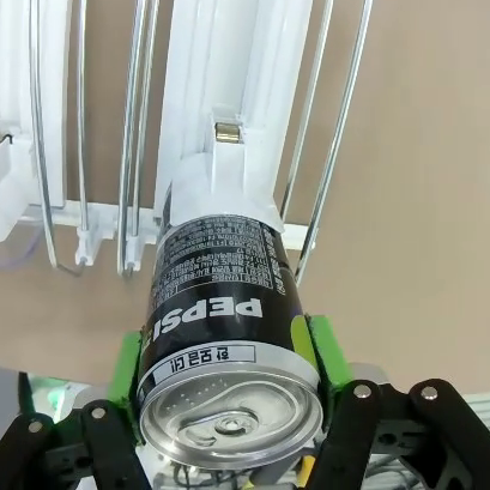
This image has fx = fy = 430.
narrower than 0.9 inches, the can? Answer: no
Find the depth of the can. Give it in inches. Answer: The camera is 4.2 inches from the can.
